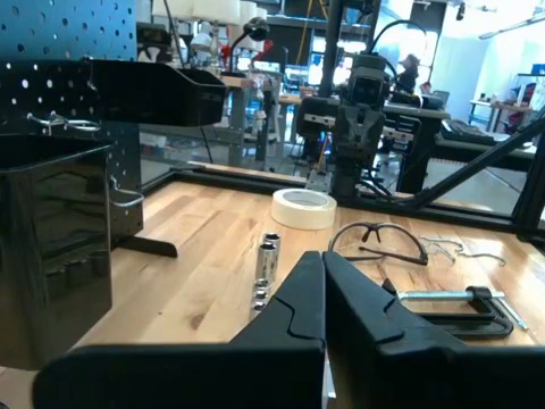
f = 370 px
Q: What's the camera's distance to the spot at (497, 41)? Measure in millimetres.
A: About 4312 millimetres from the camera.
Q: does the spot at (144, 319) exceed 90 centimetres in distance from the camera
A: no
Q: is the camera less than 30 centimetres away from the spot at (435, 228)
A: no
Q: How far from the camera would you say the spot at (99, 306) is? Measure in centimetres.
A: It's about 28.5 centimetres away.
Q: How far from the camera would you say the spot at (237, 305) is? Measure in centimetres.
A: It's 40.7 centimetres away.
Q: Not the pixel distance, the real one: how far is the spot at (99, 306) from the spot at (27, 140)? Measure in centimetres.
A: I get 13.2 centimetres.
